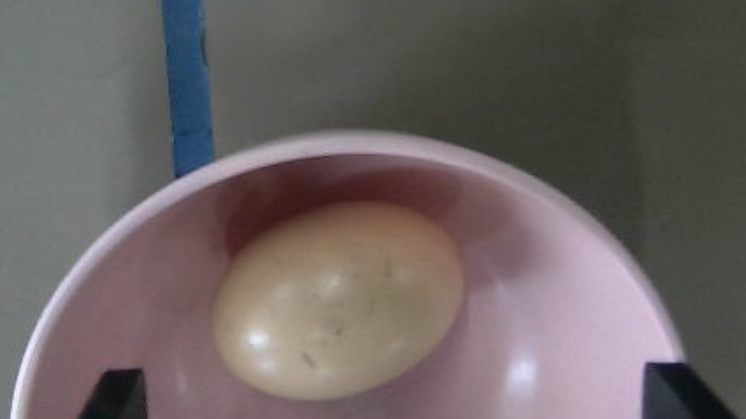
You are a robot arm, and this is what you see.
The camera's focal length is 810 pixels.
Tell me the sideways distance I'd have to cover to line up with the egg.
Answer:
Left: 0.3 inches
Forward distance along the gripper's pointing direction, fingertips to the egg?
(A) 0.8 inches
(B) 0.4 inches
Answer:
A
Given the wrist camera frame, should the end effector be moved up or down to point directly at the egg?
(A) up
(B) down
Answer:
A
